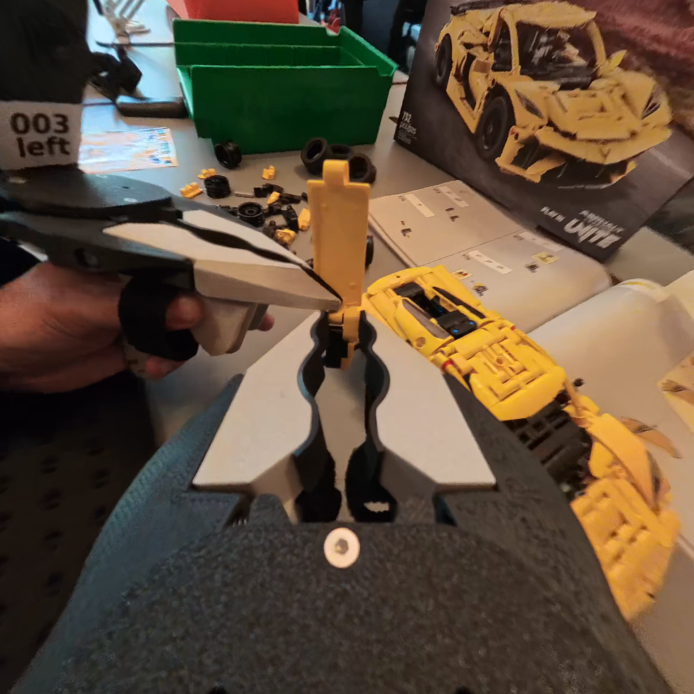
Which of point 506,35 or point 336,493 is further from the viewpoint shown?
point 506,35

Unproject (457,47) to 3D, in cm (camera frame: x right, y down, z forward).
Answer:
(14.4, -39.2, 38.0)

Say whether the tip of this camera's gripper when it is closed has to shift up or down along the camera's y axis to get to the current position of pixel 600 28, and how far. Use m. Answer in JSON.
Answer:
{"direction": "up", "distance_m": 0.299}

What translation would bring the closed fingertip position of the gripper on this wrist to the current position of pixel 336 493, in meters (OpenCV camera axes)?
(-0.006, 0.116, 0.047)

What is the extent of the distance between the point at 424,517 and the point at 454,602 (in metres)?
0.014

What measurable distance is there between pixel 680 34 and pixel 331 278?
40.1cm

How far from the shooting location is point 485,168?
42.2 cm

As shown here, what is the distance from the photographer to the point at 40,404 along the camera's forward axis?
0.636 ft

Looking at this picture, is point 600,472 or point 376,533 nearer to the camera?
point 376,533

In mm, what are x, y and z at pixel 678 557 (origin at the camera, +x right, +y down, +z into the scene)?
(223, 142, 196)

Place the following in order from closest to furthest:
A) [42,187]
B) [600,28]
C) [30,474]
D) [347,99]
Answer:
[42,187] → [30,474] → [600,28] → [347,99]

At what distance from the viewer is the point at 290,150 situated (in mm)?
462

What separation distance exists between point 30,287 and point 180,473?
146 millimetres

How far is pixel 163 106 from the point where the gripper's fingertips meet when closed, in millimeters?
570

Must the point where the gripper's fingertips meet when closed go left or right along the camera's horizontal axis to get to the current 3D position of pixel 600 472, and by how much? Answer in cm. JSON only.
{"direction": "right", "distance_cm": 15.7}

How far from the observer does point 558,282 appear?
12.38 inches

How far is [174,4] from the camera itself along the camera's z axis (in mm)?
768

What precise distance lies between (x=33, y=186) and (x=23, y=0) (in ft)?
0.206

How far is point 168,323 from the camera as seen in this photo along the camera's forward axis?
0.439 ft

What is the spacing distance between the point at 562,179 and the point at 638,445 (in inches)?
12.99

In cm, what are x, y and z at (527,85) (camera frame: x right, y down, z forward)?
(21.4, -31.0, 34.6)

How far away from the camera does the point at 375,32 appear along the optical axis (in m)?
0.968

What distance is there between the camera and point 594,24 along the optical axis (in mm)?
288

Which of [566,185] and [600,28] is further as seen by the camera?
[566,185]

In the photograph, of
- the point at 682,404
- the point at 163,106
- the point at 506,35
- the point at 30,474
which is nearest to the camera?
the point at 30,474

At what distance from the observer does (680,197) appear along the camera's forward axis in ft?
6.582

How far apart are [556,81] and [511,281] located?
234 millimetres
